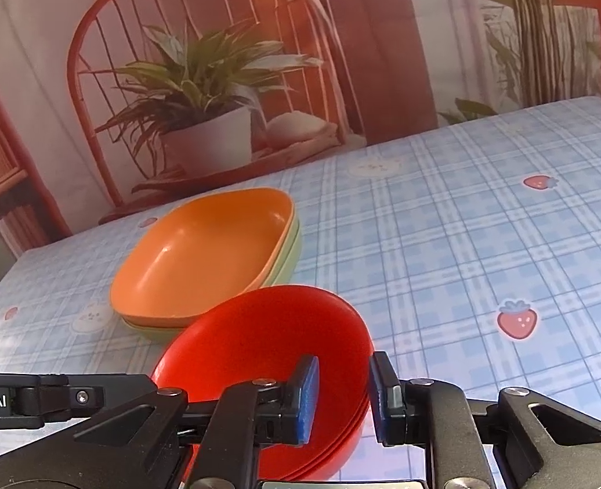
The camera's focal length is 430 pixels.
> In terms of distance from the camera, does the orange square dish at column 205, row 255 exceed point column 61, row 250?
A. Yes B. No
B.
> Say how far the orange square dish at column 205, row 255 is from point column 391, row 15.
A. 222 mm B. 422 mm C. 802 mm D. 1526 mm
B.
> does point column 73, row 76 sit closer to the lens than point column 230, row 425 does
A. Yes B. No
B.
